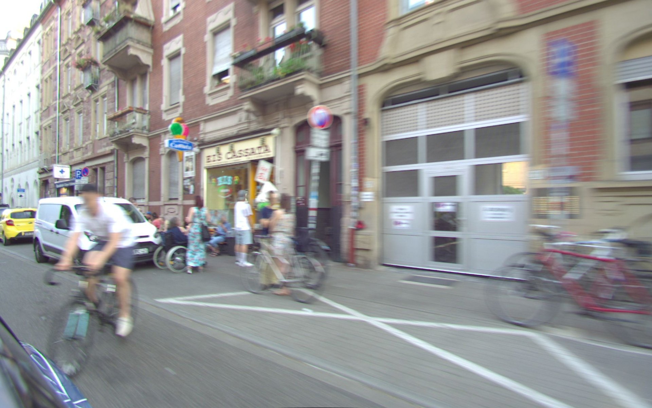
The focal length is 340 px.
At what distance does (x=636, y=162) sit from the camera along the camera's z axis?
16.7 ft

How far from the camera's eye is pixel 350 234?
301 inches

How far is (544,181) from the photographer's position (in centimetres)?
553

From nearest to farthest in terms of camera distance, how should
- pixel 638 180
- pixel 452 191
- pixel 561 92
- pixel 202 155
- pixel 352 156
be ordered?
pixel 561 92, pixel 638 180, pixel 452 191, pixel 352 156, pixel 202 155

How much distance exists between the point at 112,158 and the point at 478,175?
54.7ft

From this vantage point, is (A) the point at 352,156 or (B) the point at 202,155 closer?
(A) the point at 352,156

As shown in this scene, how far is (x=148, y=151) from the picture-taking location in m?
14.5

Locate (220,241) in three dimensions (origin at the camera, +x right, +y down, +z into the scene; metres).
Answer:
(-2.94, 1.11, 9.96)

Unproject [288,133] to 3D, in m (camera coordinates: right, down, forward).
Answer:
(-0.88, -1.84, 9.19)

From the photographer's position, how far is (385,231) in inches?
300

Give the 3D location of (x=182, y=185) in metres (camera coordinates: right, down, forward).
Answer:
(-5.16, -0.63, 12.62)

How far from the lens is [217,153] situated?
11171mm

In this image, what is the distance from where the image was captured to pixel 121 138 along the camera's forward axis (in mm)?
14701

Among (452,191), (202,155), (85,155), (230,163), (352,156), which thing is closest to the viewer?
(452,191)

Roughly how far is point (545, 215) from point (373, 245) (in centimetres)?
321

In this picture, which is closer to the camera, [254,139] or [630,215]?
[630,215]

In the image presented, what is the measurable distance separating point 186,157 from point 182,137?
119 cm

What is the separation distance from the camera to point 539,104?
562cm

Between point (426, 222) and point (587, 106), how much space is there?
3.21 metres

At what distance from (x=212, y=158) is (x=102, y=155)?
9.23 m

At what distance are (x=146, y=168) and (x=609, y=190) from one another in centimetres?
1516

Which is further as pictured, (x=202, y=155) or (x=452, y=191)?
(x=202, y=155)

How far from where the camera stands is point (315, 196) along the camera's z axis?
10120mm
